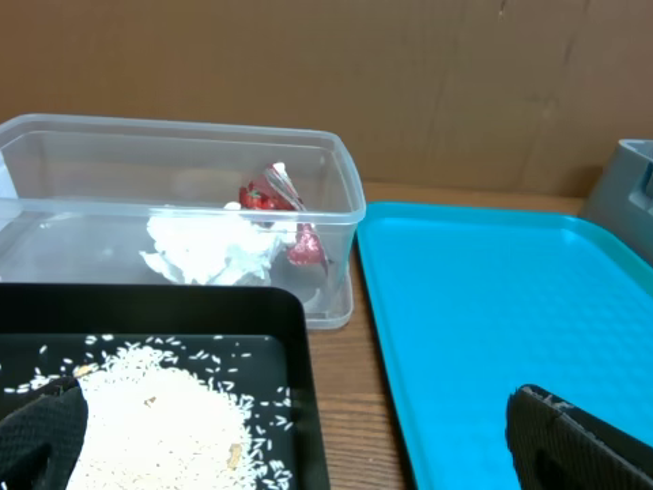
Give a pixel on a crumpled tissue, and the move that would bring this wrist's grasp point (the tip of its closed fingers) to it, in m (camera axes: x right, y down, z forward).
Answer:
(210, 245), offset (-0.076, -0.034, 0.213)

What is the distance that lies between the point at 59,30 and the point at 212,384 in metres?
0.481

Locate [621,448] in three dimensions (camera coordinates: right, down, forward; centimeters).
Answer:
(4.4, 3.1, 6.9)

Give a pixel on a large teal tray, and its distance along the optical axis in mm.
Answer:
(502, 327), 385 mm

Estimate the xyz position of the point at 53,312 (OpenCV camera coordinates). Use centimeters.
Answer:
(-19.6, 4.8, 30.4)

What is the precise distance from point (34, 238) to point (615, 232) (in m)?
0.604

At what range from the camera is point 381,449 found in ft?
0.897

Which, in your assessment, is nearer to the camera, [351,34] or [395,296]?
[395,296]

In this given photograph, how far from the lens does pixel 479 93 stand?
0.573 meters

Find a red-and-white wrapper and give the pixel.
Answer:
(278, 204)

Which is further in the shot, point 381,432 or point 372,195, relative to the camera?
point 372,195

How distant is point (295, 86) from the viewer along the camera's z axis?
55.7cm

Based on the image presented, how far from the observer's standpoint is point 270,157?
450 millimetres

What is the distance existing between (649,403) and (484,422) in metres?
0.133

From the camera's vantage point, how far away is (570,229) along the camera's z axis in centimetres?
55.3

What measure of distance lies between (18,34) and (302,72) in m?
0.349

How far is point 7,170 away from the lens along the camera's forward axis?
378 millimetres

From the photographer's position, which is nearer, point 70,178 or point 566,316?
point 566,316

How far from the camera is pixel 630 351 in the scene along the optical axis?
1.239 feet

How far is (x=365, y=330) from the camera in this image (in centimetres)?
36.5
